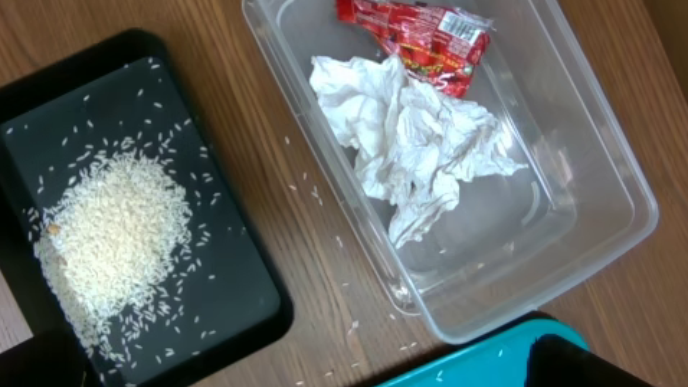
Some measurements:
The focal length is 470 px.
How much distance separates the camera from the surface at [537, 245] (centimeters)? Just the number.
43.7
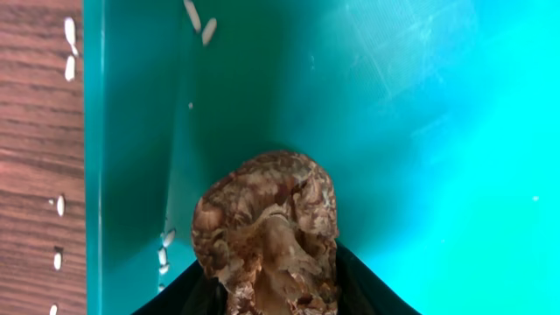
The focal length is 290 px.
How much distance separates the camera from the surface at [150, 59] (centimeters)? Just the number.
7.3
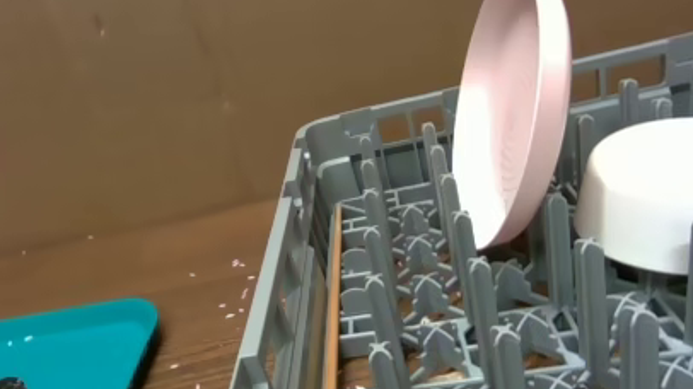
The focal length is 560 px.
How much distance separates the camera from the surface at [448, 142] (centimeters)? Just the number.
52.3
